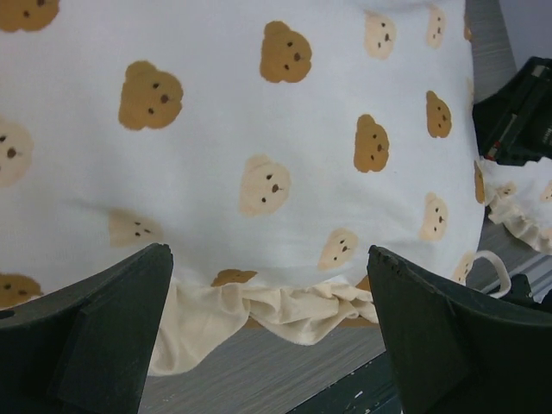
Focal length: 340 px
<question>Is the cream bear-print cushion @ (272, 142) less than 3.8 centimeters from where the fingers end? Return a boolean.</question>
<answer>false</answer>
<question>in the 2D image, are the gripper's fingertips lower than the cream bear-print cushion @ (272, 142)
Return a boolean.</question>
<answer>true</answer>
